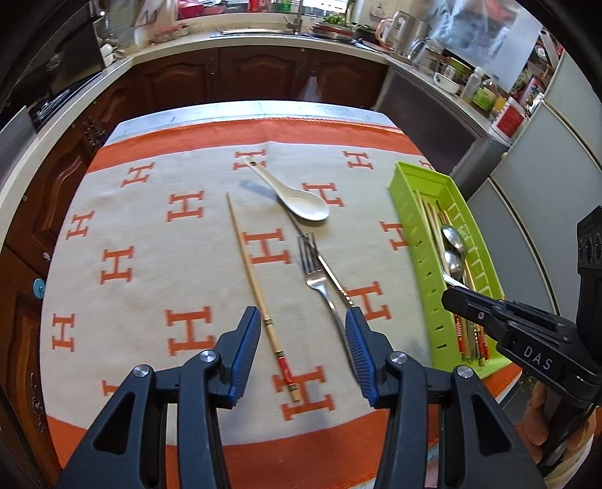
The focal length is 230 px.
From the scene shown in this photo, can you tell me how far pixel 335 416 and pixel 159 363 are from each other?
0.164m

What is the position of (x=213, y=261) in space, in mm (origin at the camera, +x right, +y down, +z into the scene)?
(-88, 6, 224)

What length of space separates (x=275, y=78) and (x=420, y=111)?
1.972 feet

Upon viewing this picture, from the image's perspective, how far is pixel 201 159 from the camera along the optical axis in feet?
0.972

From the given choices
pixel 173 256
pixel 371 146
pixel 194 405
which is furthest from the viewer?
pixel 371 146

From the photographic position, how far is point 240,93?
779 millimetres

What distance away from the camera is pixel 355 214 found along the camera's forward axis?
0.940ft

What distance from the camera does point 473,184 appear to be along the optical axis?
590mm

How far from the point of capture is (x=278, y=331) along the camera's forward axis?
7.89 inches

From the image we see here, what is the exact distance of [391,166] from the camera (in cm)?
36.2

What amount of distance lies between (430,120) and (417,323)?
0.788 metres

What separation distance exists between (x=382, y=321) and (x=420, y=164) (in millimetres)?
338

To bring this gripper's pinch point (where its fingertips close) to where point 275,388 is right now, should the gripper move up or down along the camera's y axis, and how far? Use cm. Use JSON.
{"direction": "down", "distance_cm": 7.9}

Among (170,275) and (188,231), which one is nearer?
(170,275)

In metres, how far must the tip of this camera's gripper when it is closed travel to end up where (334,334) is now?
0.092

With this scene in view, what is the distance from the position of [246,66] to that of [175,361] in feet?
3.243

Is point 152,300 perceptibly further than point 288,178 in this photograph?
No

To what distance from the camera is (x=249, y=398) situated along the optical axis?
16.6cm

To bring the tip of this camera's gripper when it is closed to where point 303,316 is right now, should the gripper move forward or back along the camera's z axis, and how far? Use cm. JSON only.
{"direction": "forward", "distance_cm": 8.1}

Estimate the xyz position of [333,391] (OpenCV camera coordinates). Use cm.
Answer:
(3.0, 12.1, 17.9)

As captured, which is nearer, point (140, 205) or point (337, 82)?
point (140, 205)

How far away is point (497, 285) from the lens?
0.216 metres

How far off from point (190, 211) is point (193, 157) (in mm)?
108

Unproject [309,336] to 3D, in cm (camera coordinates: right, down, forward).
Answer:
(0.9, 7.4, 20.3)

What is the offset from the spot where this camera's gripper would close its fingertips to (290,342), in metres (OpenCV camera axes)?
(-0.008, 0.044, 0.066)

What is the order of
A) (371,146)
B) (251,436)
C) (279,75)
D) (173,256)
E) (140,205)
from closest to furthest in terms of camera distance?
(251,436)
(173,256)
(140,205)
(371,146)
(279,75)

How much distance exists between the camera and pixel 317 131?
376 millimetres
